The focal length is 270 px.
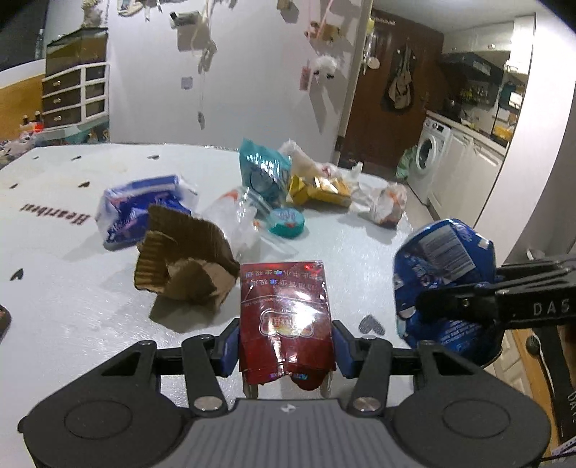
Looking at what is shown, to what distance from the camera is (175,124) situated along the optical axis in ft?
3.385

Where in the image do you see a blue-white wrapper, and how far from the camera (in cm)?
(140, 209), 30.3 cm

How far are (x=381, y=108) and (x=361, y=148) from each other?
55.0 cm

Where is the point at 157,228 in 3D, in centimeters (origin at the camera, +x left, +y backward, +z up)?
(13.2, -25.0, 3.5)

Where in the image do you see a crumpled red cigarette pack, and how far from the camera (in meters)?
[284,306], 0.139 meters

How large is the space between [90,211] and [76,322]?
0.223 meters

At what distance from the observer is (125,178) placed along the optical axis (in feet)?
1.399

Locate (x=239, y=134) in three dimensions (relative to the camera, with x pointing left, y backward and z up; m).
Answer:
(0.204, -1.043, 0.549)

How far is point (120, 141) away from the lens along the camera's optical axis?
1.092 m

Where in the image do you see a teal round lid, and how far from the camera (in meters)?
[288,223], 0.336 meters

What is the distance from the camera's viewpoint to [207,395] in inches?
2.53

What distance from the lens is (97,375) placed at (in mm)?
63

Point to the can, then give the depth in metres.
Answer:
(443, 274), 0.162 metres

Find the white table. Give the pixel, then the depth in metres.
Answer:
[72, 234], 0.288 metres

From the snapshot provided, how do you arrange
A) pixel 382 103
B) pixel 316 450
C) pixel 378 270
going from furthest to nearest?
1. pixel 382 103
2. pixel 378 270
3. pixel 316 450

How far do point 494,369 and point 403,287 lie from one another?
4.684ft

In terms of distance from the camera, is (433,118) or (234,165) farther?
(433,118)

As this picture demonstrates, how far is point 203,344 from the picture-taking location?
0.096 metres

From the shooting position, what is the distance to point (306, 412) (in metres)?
0.058

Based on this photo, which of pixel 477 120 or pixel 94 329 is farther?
pixel 477 120

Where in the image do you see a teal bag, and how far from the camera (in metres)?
(265, 169), 0.343 metres

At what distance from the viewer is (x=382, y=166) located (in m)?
2.985

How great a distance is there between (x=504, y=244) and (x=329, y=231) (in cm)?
139.8
